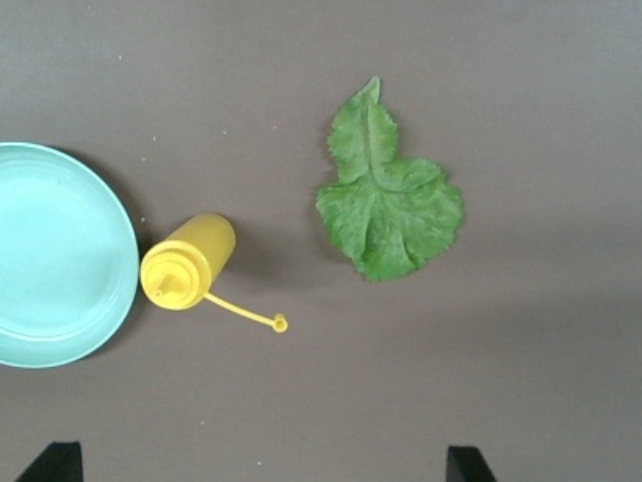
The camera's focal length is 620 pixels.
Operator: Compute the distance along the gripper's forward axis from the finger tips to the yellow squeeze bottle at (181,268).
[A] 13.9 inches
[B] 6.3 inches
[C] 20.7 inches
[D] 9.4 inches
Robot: D
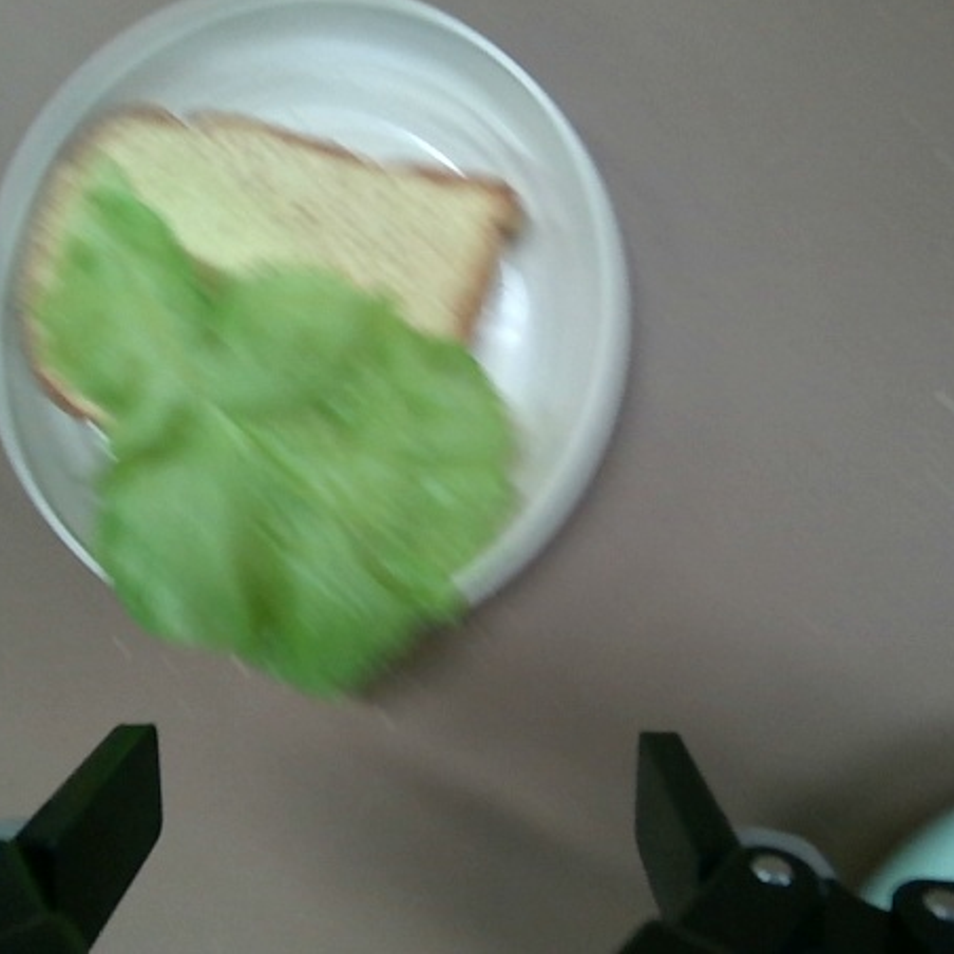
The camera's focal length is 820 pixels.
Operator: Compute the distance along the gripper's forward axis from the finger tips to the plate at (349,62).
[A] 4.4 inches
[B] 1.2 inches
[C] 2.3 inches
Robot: A
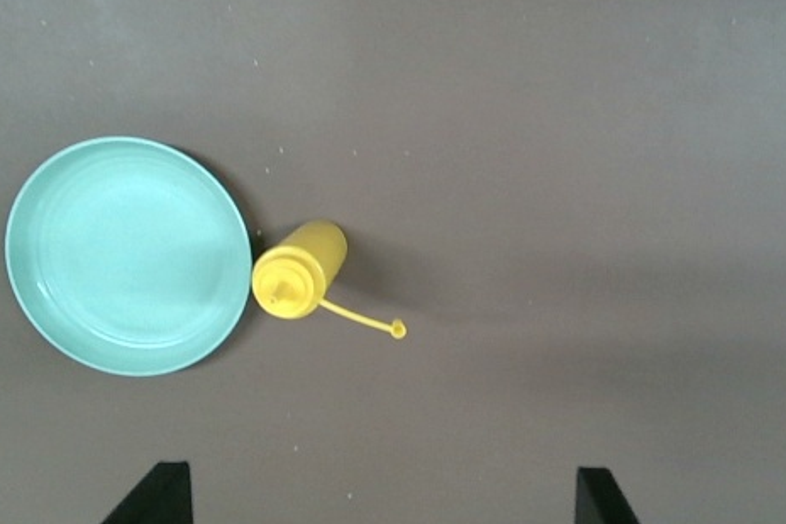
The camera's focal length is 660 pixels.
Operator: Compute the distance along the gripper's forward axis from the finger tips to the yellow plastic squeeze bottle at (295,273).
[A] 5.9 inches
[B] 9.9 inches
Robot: B
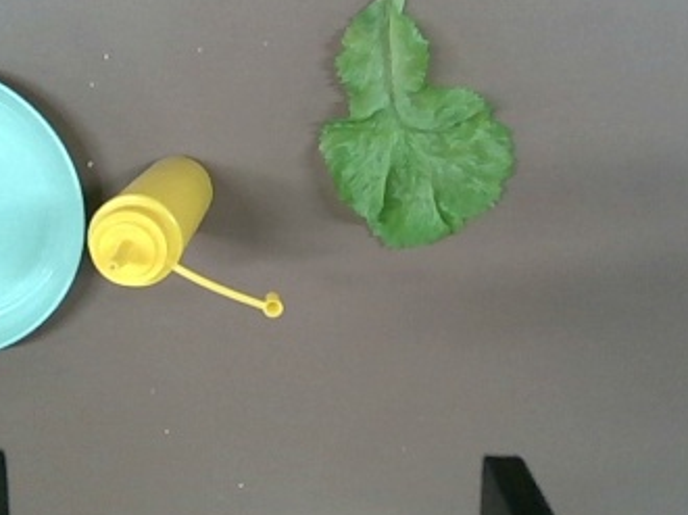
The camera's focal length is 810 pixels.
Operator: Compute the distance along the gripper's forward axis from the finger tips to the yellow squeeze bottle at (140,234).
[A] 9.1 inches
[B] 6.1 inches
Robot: A
